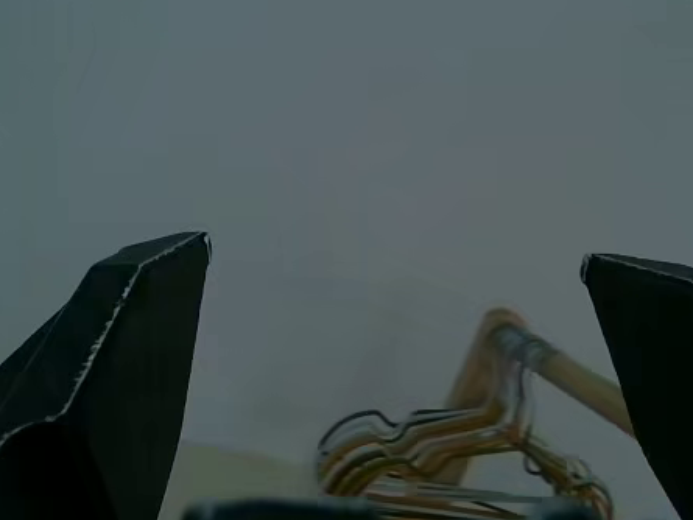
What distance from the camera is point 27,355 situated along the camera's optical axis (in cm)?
6.6

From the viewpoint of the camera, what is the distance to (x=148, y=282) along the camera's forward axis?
0.251 feet

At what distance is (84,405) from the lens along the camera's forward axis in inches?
2.39

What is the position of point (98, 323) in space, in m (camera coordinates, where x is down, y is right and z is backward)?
(0.007, -0.027, -0.068)

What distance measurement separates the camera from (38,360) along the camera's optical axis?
65mm

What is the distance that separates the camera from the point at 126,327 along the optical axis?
70mm

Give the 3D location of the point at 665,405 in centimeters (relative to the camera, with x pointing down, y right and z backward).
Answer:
(1.9, 4.2, -8.1)

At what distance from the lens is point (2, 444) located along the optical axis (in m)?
0.06

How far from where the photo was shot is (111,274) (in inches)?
2.95

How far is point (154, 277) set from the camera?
78 millimetres

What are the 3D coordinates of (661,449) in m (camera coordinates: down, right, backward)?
(0.025, 0.042, -0.083)

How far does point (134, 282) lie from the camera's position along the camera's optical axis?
73mm
